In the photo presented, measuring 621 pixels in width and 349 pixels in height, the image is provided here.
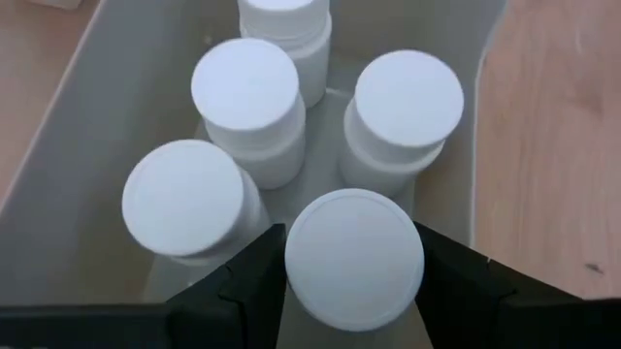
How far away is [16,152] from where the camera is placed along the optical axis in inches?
6.85

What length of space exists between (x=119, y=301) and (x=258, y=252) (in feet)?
0.29

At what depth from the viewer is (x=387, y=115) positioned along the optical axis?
0.10m

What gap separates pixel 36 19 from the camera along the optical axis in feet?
0.65

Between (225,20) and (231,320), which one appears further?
(225,20)

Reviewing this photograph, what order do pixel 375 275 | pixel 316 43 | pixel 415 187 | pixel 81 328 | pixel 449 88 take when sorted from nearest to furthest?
pixel 81 328
pixel 375 275
pixel 449 88
pixel 316 43
pixel 415 187

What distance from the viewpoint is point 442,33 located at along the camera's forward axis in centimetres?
14.9

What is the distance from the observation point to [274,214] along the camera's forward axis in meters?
0.16

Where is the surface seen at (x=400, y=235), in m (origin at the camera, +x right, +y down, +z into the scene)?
(0.023, 0.015, 0.082)

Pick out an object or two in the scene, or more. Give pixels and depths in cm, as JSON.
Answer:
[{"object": "round cap", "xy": [302, 262], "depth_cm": 8.0}]

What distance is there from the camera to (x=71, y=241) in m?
0.10

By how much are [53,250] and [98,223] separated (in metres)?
0.02

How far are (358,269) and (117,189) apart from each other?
98mm

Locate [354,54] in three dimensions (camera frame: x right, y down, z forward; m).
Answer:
(0.024, -0.072, 0.184)

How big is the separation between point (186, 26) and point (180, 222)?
111 millimetres

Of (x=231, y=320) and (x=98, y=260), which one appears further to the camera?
(x=98, y=260)

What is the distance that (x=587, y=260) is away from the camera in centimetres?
15.8

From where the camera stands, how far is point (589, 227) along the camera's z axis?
163 millimetres
